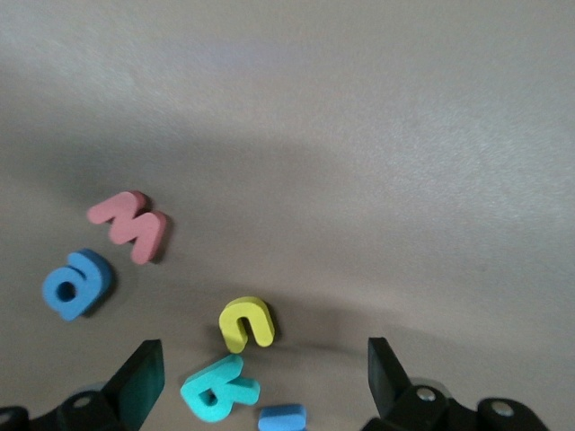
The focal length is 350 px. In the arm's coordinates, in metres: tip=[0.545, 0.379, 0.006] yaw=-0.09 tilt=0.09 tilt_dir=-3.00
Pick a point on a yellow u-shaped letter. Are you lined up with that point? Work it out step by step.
Yellow u-shaped letter: pixel (250, 307)
Spot straight below the gripper: (266, 342)
Gap right in the picture ~ -0.008 m
Gap up in the picture ~ 0.017 m
Picture right, in the arm's axes = (cos(yaw), sin(yaw)) = (cos(-0.09), sin(-0.09)) = (0.996, -0.090)
Picture up, in the arm's axes = (-sin(yaw), cos(yaw)) = (0.090, 0.996)
Move = gap right * picture right + gap up * picture up = -0.008 * (0.996, -0.090) + 0.017 * (0.090, 0.996) = (-0.006, 0.018) m
Goal = tip + move = (0.545, 0.379) + (-0.006, 0.018) = (0.539, 0.397) m
Length of the move = sqrt((-0.006)**2 + 0.018**2) = 0.019 m
Lined up (within 0.02 m)? 0.019 < 0.02, so yes
